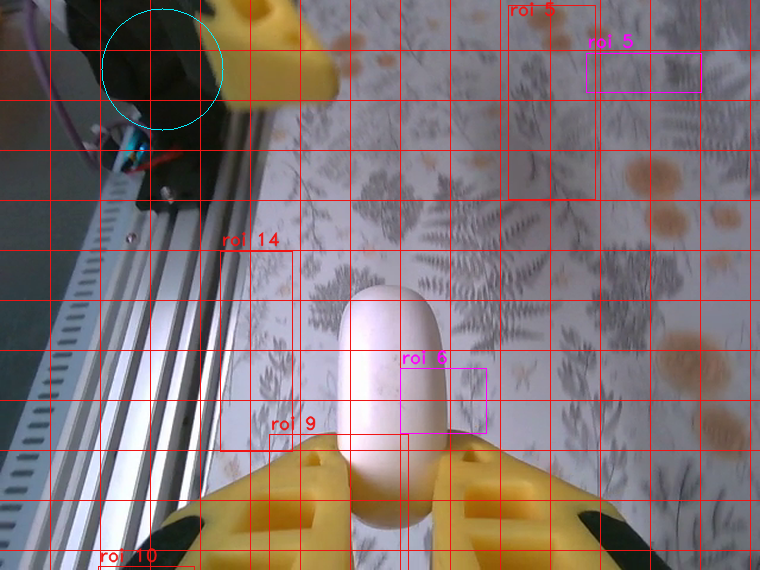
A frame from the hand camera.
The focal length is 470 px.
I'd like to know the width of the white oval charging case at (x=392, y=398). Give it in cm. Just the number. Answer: 2.0
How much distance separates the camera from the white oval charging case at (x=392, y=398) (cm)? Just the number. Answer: 7.9
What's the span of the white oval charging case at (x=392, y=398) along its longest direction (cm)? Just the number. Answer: 4.5
